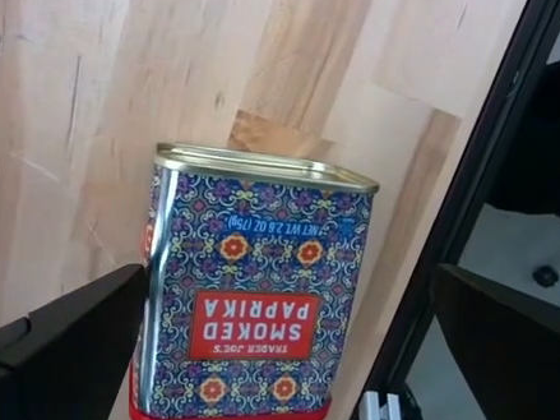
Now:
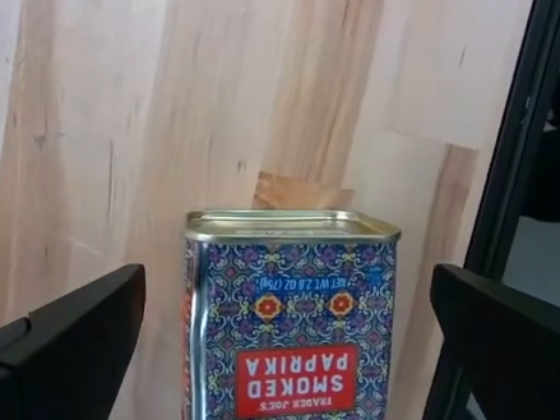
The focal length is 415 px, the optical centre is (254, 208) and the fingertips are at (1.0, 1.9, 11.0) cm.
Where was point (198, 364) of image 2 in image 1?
[154, 300]
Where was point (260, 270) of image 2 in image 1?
[231, 207]
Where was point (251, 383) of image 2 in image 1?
[208, 324]
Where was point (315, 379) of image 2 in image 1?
[273, 326]
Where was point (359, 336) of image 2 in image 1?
[323, 287]
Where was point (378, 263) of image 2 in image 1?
[352, 214]
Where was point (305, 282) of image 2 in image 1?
[276, 226]
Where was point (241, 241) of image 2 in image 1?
[214, 174]
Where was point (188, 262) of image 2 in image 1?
[153, 190]
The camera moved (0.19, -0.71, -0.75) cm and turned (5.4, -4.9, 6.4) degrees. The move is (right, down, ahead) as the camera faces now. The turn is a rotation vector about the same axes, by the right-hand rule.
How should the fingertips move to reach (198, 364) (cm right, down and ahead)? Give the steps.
In image 1: (154, 300)
Lens distortion: small
With the camera's turn undone = (154, 300) rotated by (-5.4, 4.9, -6.4) degrees = (202, 349)
Shift in y = 349 − 364 = -15 px
Pixels from centre = 349 − 208 = 141 px
Depth = (focal length × move down − pixels from centre × move ahead) ÷ shift = (415 × (-0.71) − 141 × (-0.75)) ÷ (-15) = (-294.65 − (-105.75)) ÷ (-15) = -188.9 ÷ (-15) = 12.6 cm
Right of the camera = (x − centre x) × depth ÷ focal length = (198 − 254) × 12.6 ÷ 415 = -1.7 cm
Down from the camera = (y − centre y) × depth ÷ focal length = (364 − 208) × 12.6 ÷ 415 = 4.7 cm
From the fingertips = (right, down, depth) − fingertips = (-1.7, 4.7, 12.6) − (1.0, 1.9, 11.0) = (-2.7, 2.8, 1.6) cm
Is that point where the fingertips would close? no
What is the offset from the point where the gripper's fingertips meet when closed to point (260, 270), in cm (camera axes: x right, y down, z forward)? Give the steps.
In image 1: (231, 207)
Lens distortion: small
With the camera's turn undone = (231, 207) rotated by (-5.4, 4.9, -6.4) degrees = (269, 247)
Shift in y = 247 − 270 = -23 px
Pixels from centre = 247 − 208 = 39 px
Depth = (focal length × move down − pixels from centre × move ahead) ÷ shift = (415 × (-0.71) − 39 × (-0.75)) ÷ (-23) = (-294.65 − (-29.25)) ÷ (-23) = -265.4 ÷ (-23) = 11.5 cm
Right of the camera = (x − centre x) × depth ÷ focal length = (260 − 254) × 11.5 ÷ 415 = 0.2 cm
Down from the camera = (y − centre y) × depth ÷ focal length = (270 − 208) × 11.5 ÷ 415 = 1.7 cm
From the fingertips = (right, down, depth) − fingertips = (0.2, 1.7, 11.5) − (1.0, 1.9, 11.0) = (-0.8, -0.2, 0.5) cm
Is that point where the fingertips would close? maybe
